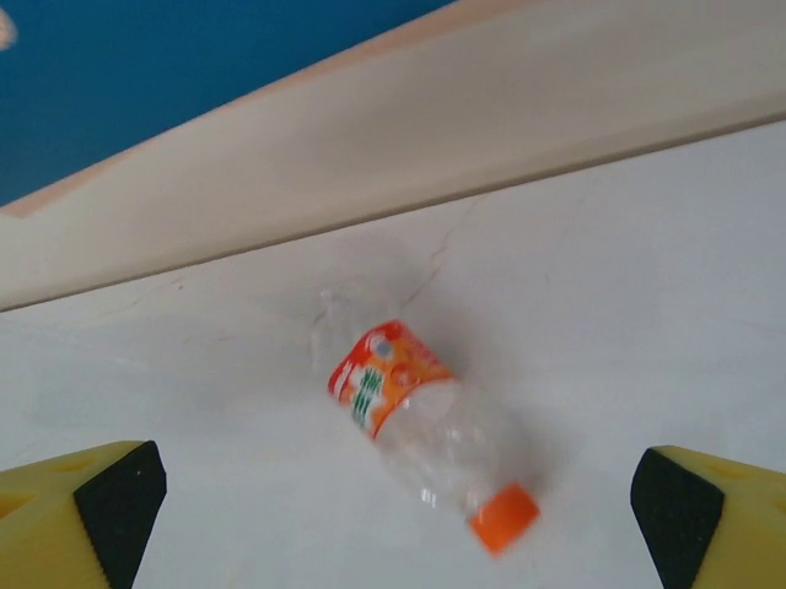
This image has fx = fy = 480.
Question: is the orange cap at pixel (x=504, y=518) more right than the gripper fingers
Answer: yes

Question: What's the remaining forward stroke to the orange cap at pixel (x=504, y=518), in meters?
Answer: 0.071 m

